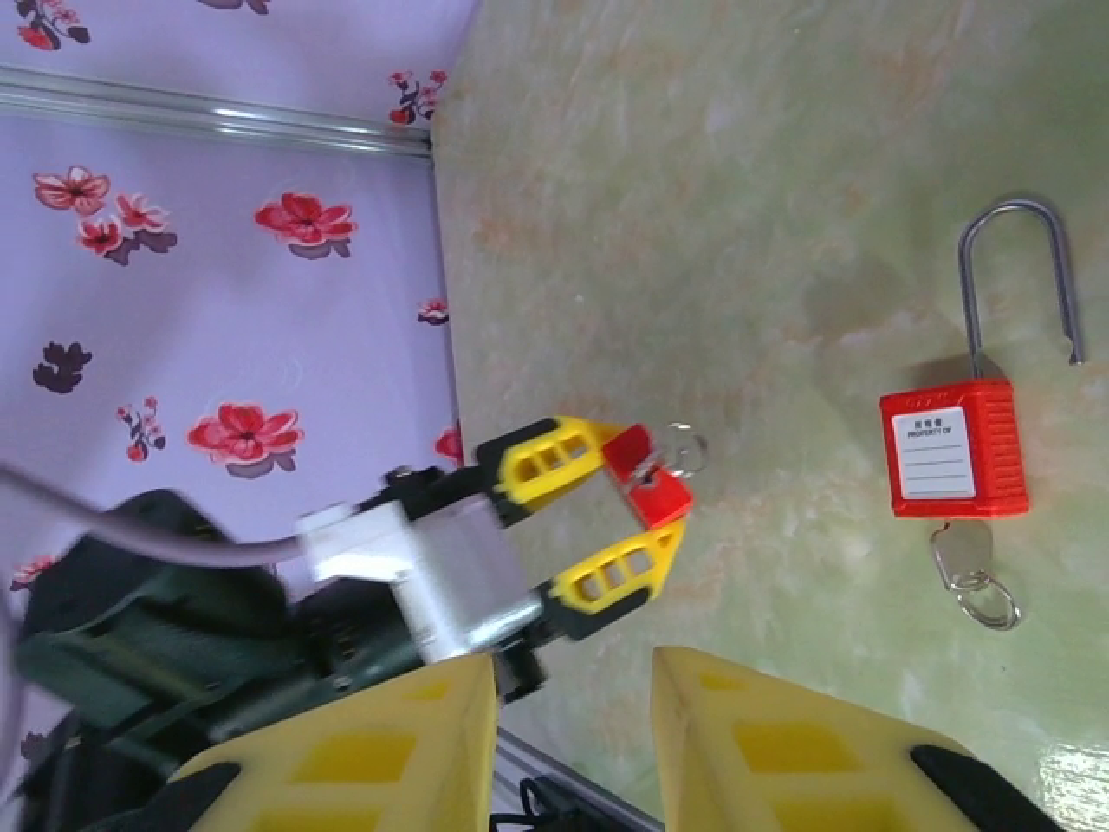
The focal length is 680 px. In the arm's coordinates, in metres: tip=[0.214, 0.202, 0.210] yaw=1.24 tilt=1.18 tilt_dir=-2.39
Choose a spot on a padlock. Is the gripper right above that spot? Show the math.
Padlock: at (953, 441)
Going straight down, the gripper lands: right of the picture
Error right in the picture ≈ -0.065 m
Error up in the picture ≈ 0.027 m
Picture right, in the arm's axes = (cos(yaw), sin(yaw)) = (cos(1.24), sin(1.24)) = (0.325, 0.946)
Picture up, in the arm's axes = (-sin(yaw), cos(yaw)) = (-0.946, 0.325)
Move = error right × picture right + error up × picture up = -0.065 × (0.325, 0.946) + 0.027 × (-0.946, 0.325) = (-0.047, -0.053) m
Goal = tip + move = (0.214, 0.202) + (-0.047, -0.053) = (0.167, 0.149) m
Length of the move = √((-0.047)² + (-0.053)²) = 0.071 m
Lined up (within 0.02 m)? 0.071 ≥ 0.02, so no
